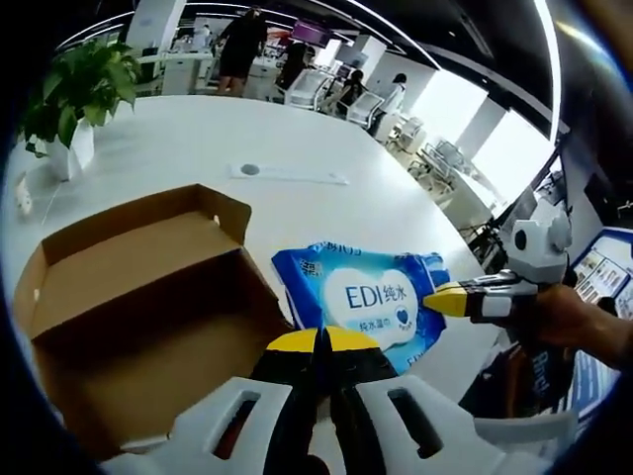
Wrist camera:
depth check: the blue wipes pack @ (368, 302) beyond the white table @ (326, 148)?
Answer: nope
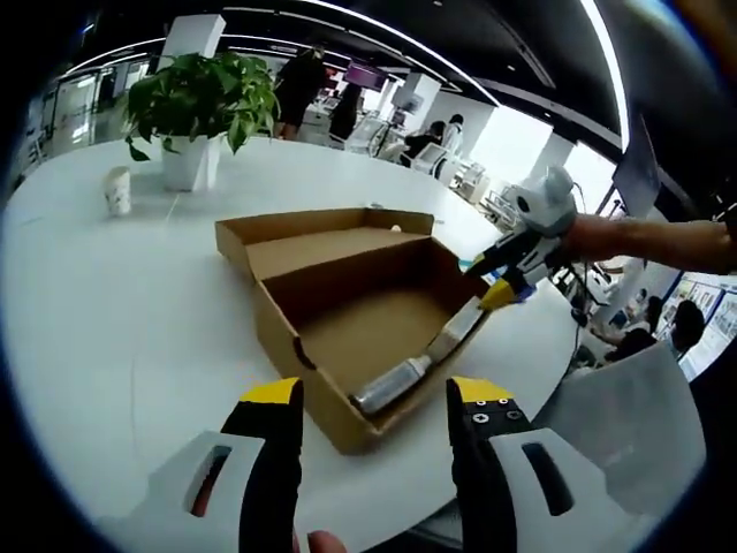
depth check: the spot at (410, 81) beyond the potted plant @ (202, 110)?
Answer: yep
